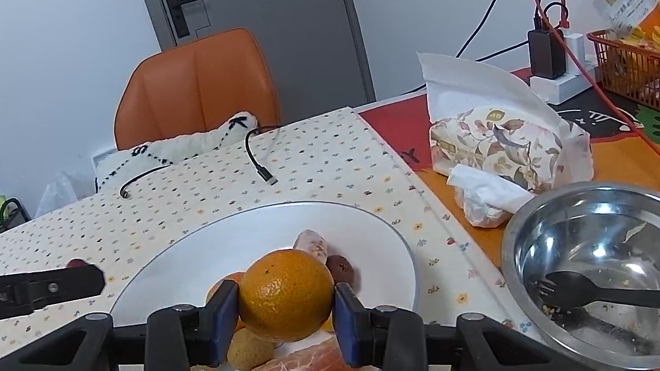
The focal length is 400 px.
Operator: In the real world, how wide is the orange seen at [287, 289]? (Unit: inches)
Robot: approx. 1.2 inches
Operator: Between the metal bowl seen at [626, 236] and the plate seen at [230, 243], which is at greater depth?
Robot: the plate
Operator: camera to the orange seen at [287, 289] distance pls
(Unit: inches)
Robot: approx. 4.8 inches
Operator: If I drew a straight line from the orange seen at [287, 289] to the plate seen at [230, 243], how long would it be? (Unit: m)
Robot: approx. 0.207 meters
